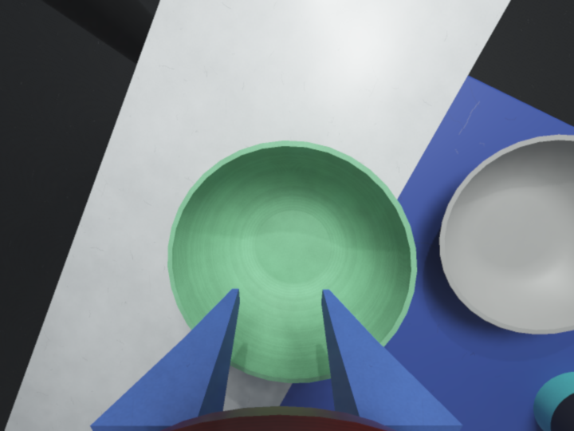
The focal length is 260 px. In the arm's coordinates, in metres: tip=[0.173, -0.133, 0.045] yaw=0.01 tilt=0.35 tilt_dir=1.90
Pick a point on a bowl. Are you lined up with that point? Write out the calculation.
Bowl: pixel (291, 252)
Spot straight below the gripper: (291, 256)
Offset right in the image ≈ 0.000 m
Offset up in the image ≈ 0.003 m
Image right, in the arm's axes = (cos(yaw), sin(yaw)) = (cos(0.01), sin(0.01)) = (1.000, 0.010)
Image up, in the arm's axes = (-sin(yaw), cos(yaw)) = (-0.010, 1.000)
Move = offset right × image right + offset up × image up = 0.000 × (1.000, 0.010) + 0.003 × (-0.010, 1.000) = (0.000, 0.003) m
Goal = tip + move = (0.173, -0.133) + (0.000, 0.003) = (0.173, -0.130) m
Distance to move = √(0.000² + 0.003²) = 0.003 m
Lined up (within 0.02 m)? 0.003 < 0.02, so yes
